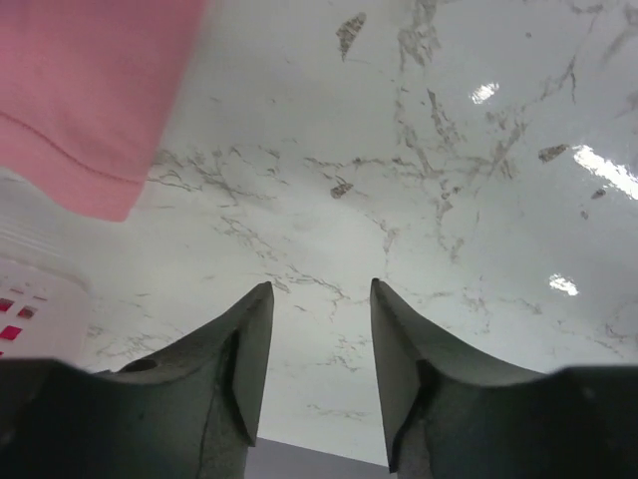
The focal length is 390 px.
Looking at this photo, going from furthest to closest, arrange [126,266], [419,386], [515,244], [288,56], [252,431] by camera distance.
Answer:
[126,266], [515,244], [288,56], [252,431], [419,386]

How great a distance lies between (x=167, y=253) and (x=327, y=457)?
1.118 feet

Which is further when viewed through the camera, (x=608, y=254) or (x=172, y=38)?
(x=608, y=254)

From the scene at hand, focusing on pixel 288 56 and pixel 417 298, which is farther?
pixel 417 298

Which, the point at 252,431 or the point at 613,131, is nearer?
the point at 252,431

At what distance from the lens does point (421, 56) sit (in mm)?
131

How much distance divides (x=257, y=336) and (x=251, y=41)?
9.6 centimetres

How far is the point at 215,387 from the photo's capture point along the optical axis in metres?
0.075

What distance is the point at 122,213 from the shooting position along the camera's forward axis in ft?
0.605

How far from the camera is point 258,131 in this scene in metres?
0.153

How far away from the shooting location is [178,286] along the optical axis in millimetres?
221

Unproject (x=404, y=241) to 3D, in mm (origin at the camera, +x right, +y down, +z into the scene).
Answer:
(39, 1, 189)

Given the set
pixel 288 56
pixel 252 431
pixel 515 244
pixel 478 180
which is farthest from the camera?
pixel 515 244

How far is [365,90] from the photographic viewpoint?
0.458ft

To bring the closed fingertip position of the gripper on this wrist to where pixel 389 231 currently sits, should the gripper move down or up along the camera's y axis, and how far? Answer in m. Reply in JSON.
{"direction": "up", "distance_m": 0.023}

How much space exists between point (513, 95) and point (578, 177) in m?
0.051

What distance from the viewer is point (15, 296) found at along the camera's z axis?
0.607ft

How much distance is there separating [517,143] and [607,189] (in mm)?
49

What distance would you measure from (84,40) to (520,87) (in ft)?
0.498

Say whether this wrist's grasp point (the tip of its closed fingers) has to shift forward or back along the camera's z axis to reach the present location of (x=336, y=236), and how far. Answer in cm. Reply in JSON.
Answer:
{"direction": "forward", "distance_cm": 3.9}

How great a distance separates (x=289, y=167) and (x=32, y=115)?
10.3 centimetres

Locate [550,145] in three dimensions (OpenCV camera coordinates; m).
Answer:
(0.088, -0.037, 0.151)

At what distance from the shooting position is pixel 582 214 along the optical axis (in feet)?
0.568

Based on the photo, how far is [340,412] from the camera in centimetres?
32.8

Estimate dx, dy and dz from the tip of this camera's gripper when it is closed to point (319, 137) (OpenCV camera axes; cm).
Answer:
(0.0, -5.9, 0.4)

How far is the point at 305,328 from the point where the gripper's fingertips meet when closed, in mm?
101

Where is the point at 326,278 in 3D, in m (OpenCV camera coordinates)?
(0.001, 0.020, 0.211)
